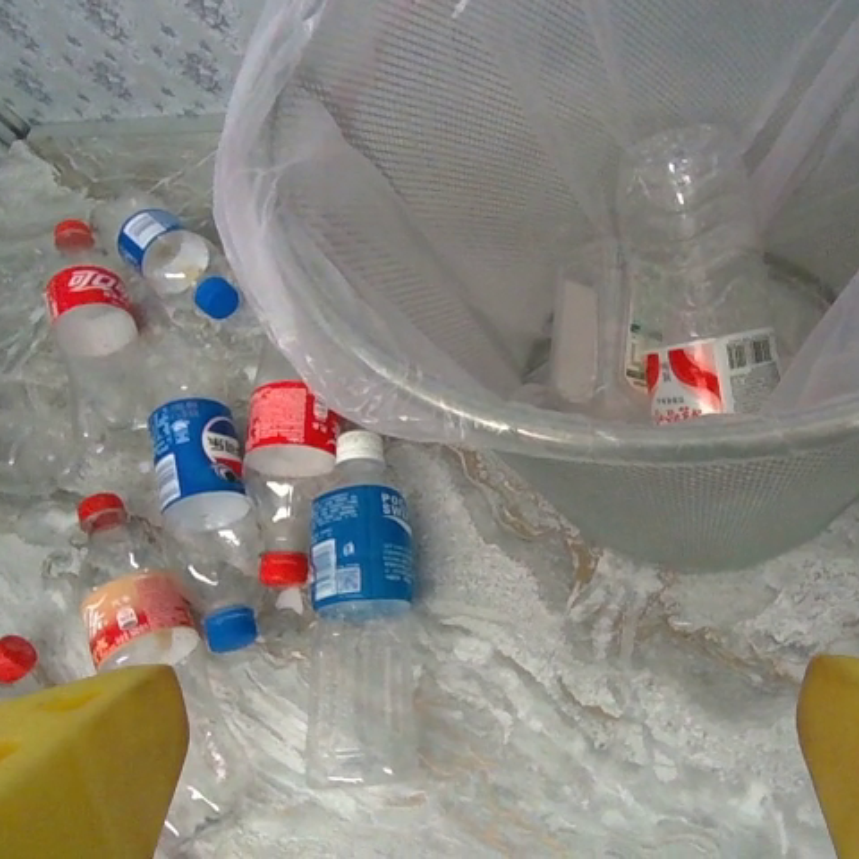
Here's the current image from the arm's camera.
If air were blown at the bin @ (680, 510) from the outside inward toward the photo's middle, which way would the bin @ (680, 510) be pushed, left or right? left
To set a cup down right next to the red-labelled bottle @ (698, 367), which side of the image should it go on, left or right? right
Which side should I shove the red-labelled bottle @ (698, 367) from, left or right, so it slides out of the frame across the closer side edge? left
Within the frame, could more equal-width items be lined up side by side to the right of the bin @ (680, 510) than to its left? no
